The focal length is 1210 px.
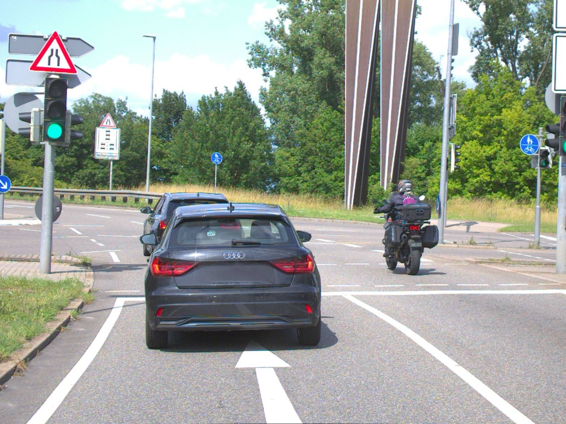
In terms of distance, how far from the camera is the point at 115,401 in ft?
29.3

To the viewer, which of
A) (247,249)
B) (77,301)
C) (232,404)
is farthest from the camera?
(77,301)

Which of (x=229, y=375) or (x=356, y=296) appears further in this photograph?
(x=356, y=296)

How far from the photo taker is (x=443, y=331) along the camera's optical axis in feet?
43.2

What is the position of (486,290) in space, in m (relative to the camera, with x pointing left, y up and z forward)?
(-3.10, -1.19, 18.48)

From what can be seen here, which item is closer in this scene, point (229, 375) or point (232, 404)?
point (232, 404)

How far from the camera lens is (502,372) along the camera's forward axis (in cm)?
1023

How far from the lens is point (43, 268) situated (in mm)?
21954

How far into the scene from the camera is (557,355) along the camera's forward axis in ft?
37.9

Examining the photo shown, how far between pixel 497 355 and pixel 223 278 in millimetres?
2670

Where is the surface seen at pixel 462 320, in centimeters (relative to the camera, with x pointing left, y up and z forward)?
(-212, -127, 1428)

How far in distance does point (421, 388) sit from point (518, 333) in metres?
4.06

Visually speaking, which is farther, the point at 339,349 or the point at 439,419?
the point at 339,349

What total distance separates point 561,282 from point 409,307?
5068 mm

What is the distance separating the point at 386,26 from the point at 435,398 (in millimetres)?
55973

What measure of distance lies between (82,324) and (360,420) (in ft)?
21.5

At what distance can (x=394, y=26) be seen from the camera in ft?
208

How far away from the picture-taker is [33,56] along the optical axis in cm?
2128

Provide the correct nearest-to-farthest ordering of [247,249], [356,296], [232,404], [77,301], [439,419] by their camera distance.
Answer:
[439,419]
[232,404]
[247,249]
[77,301]
[356,296]

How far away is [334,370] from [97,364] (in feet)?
7.08

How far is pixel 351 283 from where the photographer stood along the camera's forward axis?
19.5m

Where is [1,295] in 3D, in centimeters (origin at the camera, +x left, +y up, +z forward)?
(362, -107, 1561)

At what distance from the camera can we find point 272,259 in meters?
11.2
